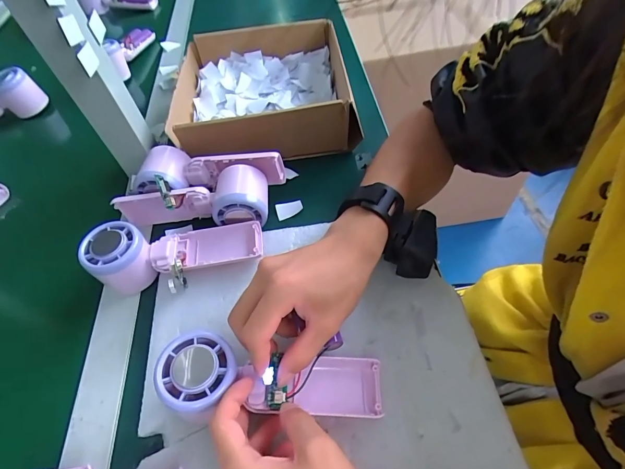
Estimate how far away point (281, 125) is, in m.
0.453
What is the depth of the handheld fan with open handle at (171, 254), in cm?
35.7
